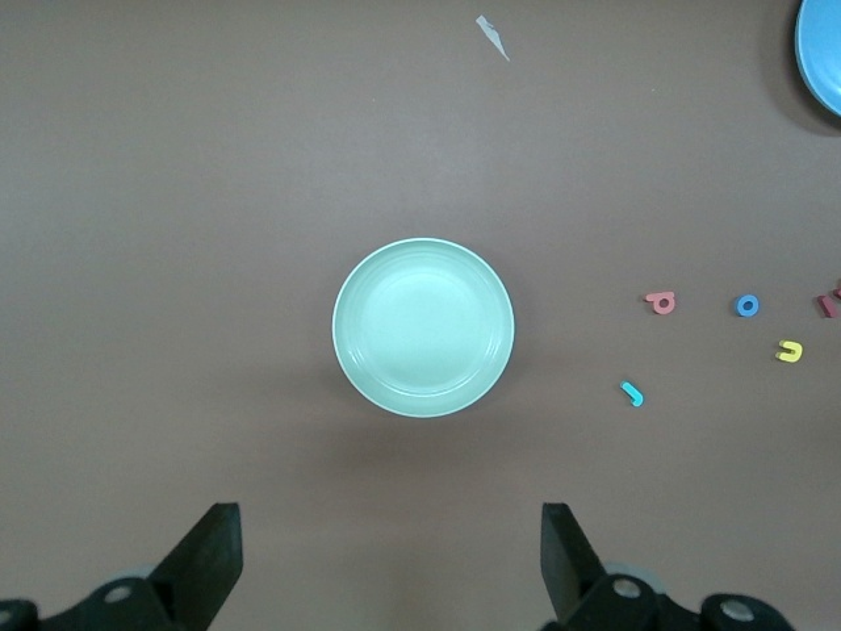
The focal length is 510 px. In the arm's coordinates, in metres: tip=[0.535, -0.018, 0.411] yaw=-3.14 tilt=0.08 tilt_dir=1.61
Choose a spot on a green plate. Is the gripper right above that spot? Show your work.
Green plate: pixel (422, 314)
Spot straight below the gripper: (414, 314)
Gap right in the picture ≈ 0.009 m
Gap up in the picture ≈ -0.001 m
Picture right, in the arm's axes = (cos(yaw), sin(yaw)) = (cos(-3.14), sin(-3.14)) = (-1.000, -0.002)
Picture up, in the arm's axes = (-sin(yaw), cos(yaw)) = (0.002, -1.000)
Move = gap right × picture right + gap up × picture up = 0.009 × (-1.000, -0.002) + (-0.001) × (0.002, -1.000) = (-0.009, 0.001) m
New position = tip + move = (0.535, -0.018) + (-0.009, 0.001) = (0.526, -0.017) m
Length of the move = √((-0.009)² + 0.001²) = 0.009 m
Lined up (within 0.02 m)? 0.009 < 0.02, so yes
